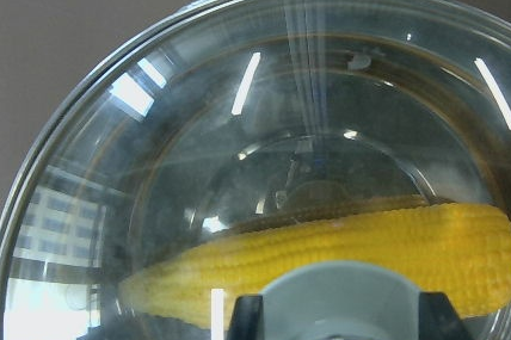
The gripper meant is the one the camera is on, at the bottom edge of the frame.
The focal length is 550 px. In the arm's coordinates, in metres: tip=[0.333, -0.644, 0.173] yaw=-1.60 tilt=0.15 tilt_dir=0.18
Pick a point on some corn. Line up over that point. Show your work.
Corn: at (456, 249)
Spot straight below the gripper: (340, 325)
Error right in the image: about 0.052 m
Error up in the image: about 0.008 m
Image right, in the arm's axes = (cos(yaw), sin(yaw)) = (cos(-1.60), sin(-1.60)) = (-0.029, -1.000)
Image up, in the arm's axes = (-sin(yaw), cos(yaw)) = (1.000, -0.029)
Move = error right * image right + error up * image up = 0.052 * (-0.029, -1.000) + 0.008 * (1.000, -0.029) = (0.006, -0.052) m
New position = tip + move = (0.333, -0.644) + (0.006, -0.052) = (0.339, -0.696) m
Length of the move = sqrt(0.006^2 + (-0.052)^2) = 0.052 m
Lined up already (within 0.02 m)? 0.052 >= 0.02, so no
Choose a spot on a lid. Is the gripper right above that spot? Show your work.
Lid: at (291, 98)
Spot straight below the gripper: (340, 325)
Error right in the image: about -0.018 m
Error up in the image: about 0.076 m
Image right, in the arm's axes = (cos(yaw), sin(yaw)) = (cos(-1.60), sin(-1.60)) = (-0.029, -1.000)
Image up, in the arm's axes = (-sin(yaw), cos(yaw)) = (1.000, -0.029)
Move = error right * image right + error up * image up = -0.018 * (-0.029, -1.000) + 0.076 * (1.000, -0.029) = (0.077, 0.016) m
New position = tip + move = (0.333, -0.644) + (0.077, 0.016) = (0.410, -0.628) m
Length of the move = sqrt(0.077^2 + 0.016^2) = 0.079 m
Lined up (within 0.02 m)? 0.079 >= 0.02, so no
